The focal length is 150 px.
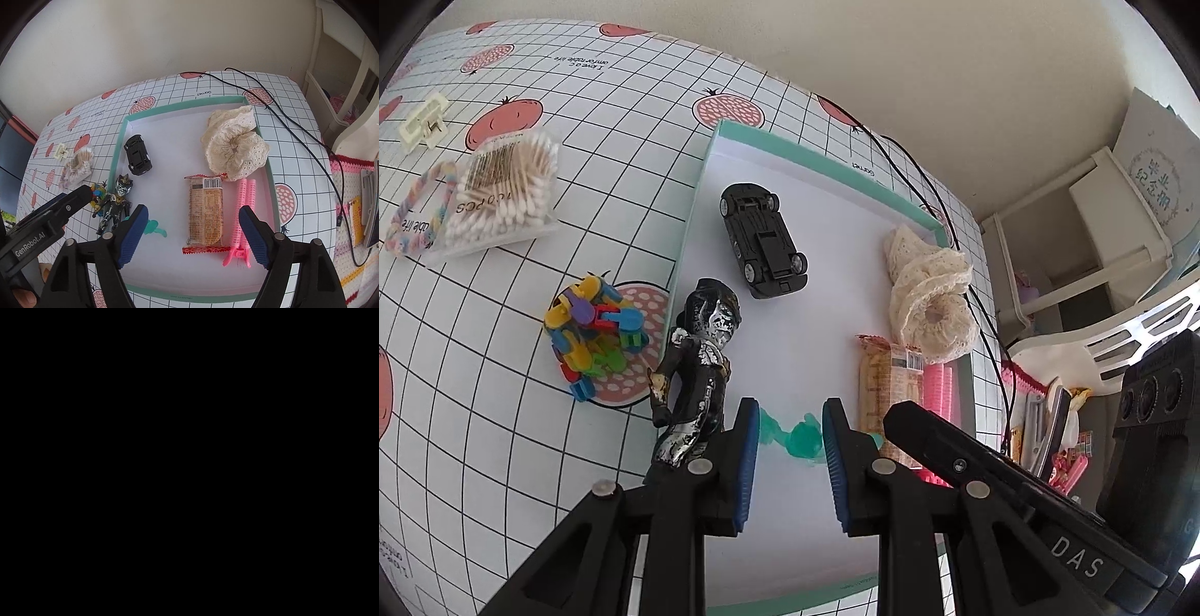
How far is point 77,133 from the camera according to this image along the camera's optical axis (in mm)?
341

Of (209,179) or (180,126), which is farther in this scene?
(180,126)

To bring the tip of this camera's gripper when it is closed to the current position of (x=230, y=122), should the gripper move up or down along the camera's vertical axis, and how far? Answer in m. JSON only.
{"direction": "up", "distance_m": 0.092}

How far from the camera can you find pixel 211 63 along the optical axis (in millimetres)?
353

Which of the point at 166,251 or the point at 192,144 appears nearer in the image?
the point at 166,251

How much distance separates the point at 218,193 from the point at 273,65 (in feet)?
1.379

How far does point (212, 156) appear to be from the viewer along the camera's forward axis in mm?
188

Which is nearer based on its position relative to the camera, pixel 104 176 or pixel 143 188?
pixel 143 188

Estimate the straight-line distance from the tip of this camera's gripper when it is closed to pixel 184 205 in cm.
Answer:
6.3

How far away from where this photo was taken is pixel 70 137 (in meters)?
0.345

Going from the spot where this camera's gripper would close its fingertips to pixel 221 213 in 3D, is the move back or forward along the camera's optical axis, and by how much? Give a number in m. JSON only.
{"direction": "forward", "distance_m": 0.027}

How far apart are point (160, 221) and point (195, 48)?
0.434 meters

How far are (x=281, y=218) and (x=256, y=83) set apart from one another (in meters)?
0.284

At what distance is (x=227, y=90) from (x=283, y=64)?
0.805ft

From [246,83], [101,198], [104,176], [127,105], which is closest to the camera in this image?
[101,198]

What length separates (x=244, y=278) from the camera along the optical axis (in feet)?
0.441

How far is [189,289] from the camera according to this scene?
14.0 cm

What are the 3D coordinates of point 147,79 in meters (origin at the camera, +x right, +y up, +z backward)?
(-0.156, 0.307, -0.423)

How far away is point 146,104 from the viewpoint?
305mm

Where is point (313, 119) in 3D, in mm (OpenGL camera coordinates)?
(242, 96, -204)

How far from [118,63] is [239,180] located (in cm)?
51.5

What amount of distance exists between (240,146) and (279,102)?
0.580 feet

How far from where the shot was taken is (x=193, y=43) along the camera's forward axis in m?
0.297

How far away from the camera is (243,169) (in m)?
0.159

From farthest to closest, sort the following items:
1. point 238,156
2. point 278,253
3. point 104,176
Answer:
point 104,176 > point 238,156 > point 278,253

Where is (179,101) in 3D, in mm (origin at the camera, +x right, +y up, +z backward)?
(-27, 138, -283)

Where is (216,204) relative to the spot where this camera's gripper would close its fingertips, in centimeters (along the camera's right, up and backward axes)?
(2.5, -0.6, -3.0)
